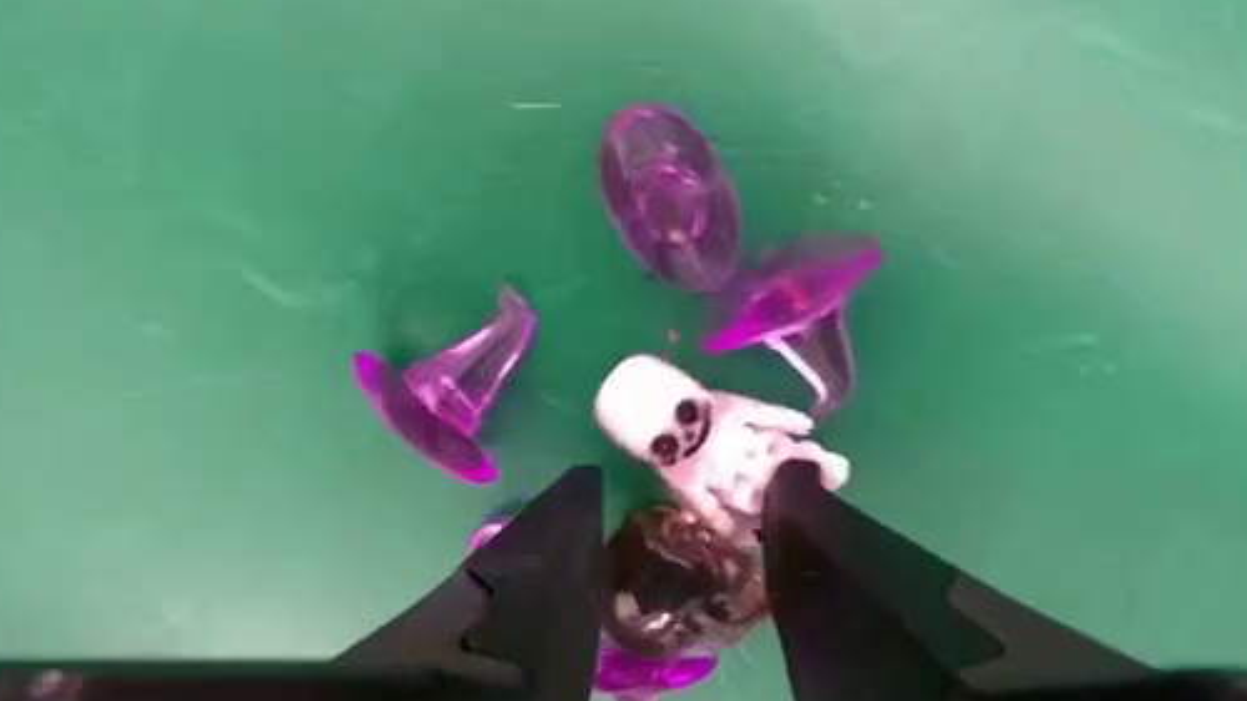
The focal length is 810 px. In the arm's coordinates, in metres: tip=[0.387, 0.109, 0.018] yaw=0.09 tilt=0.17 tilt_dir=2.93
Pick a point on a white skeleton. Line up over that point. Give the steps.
White skeleton: pixel (694, 430)
Spot straight below the gripper: (689, 500)
Offset right in the picture ≈ 0.000 m
Offset up in the picture ≈ 0.014 m
Picture right, in the arm's axes = (cos(yaw), sin(yaw)) = (cos(0.09), sin(0.09)) = (0.996, 0.090)
Picture up, in the arm's axes = (-sin(yaw), cos(yaw)) = (-0.090, 0.996)
Move = offset right × picture right + offset up × picture up = 0.000 × (0.996, 0.090) + 0.014 × (-0.090, 0.996) = (-0.001, 0.014) m
New position = tip + move = (0.387, 0.109) + (-0.001, 0.014) = (0.386, 0.123) m
Length of the move = √((-0.001)² + 0.014²) = 0.014 m
Lined up already (within 0.02 m)? 0.014 < 0.02, so yes
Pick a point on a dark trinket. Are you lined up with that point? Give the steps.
Dark trinket: pixel (674, 582)
Spot straight below the gripper: (689, 500)
Offset right in the picture ≈ 0.000 m
Offset up in the picture ≈ -0.005 m
Picture right, in the arm's axes = (cos(yaw), sin(yaw)) = (cos(0.09), sin(0.09)) = (0.996, 0.090)
Picture up, in the arm's axes = (-sin(yaw), cos(yaw)) = (-0.090, 0.996)
Move = offset right × picture right + offset up × picture up = 0.000 × (0.996, 0.090) + (-0.005) × (-0.090, 0.996) = (0.000, -0.005) m
New position = tip + move = (0.387, 0.109) + (0.000, -0.005) = (0.387, 0.104) m
Length of the move = √(0.000² + (-0.005)²) = 0.005 m
Lined up (within 0.02 m)? 0.005 < 0.02, so yes
